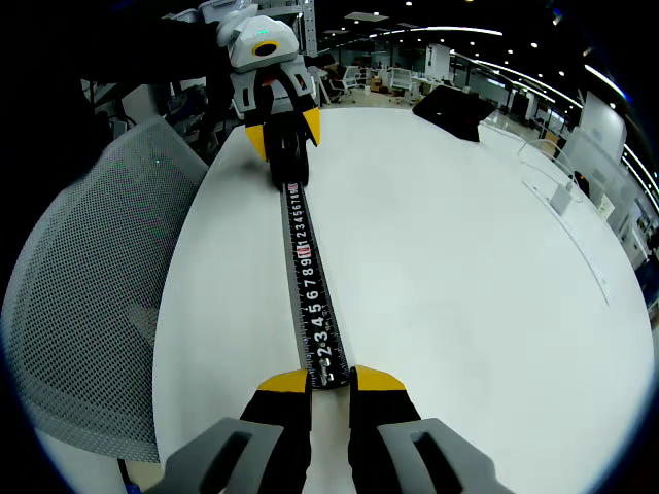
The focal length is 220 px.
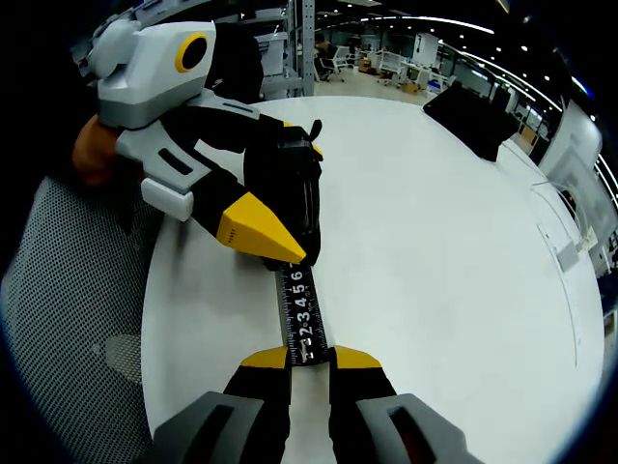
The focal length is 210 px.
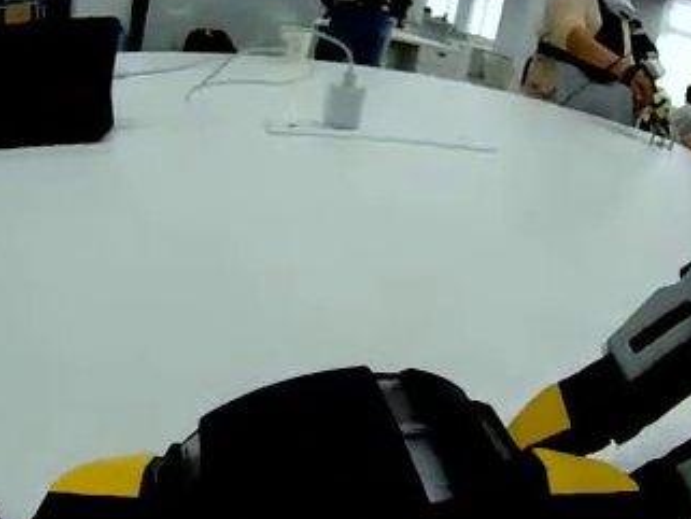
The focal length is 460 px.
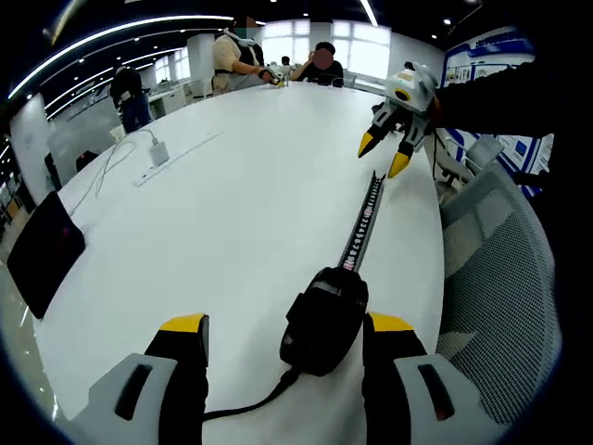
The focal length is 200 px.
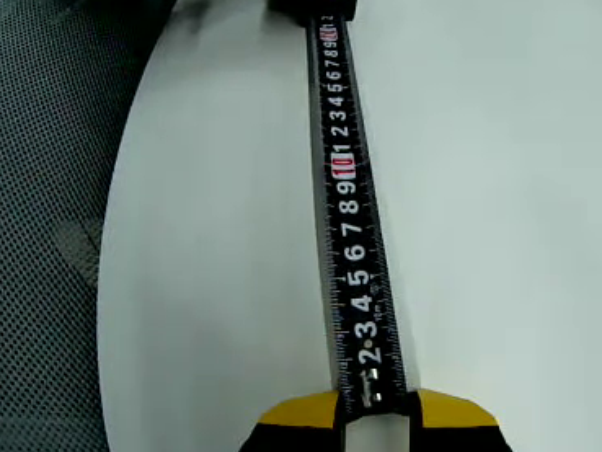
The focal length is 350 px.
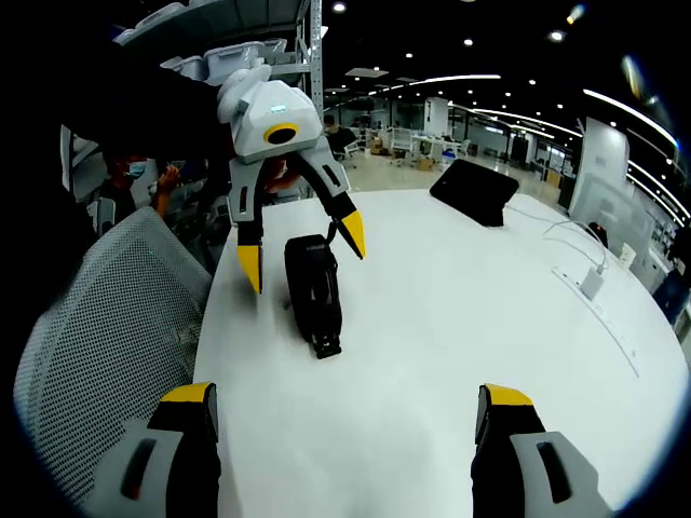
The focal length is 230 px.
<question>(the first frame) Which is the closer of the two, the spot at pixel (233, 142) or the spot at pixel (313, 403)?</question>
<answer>The spot at pixel (313, 403)</answer>
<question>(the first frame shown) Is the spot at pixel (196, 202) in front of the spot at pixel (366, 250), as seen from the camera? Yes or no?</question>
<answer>No</answer>
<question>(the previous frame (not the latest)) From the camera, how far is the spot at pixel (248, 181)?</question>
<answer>166 millimeters</answer>
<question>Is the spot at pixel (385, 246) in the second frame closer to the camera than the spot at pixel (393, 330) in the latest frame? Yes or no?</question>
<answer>Yes</answer>
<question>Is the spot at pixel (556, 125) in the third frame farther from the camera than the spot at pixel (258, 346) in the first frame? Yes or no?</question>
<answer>Yes</answer>
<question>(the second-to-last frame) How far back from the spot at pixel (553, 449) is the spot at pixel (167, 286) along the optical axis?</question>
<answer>63 millimeters</answer>
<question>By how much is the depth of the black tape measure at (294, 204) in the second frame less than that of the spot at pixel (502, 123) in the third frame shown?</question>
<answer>650 millimeters</answer>
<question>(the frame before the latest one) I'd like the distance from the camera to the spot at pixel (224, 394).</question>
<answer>133 millimeters</answer>
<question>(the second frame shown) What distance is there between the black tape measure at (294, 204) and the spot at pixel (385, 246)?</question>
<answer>93 millimeters</answer>
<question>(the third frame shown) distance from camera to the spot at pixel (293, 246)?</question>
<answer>291 millimeters</answer>
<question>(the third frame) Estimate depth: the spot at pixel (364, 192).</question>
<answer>384 millimeters</answer>
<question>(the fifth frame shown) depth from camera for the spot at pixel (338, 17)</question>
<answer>187 millimeters</answer>
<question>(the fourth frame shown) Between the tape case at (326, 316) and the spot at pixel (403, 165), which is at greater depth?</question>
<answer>The spot at pixel (403, 165)</answer>
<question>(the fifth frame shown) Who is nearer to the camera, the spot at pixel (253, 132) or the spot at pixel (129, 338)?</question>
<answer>The spot at pixel (129, 338)</answer>
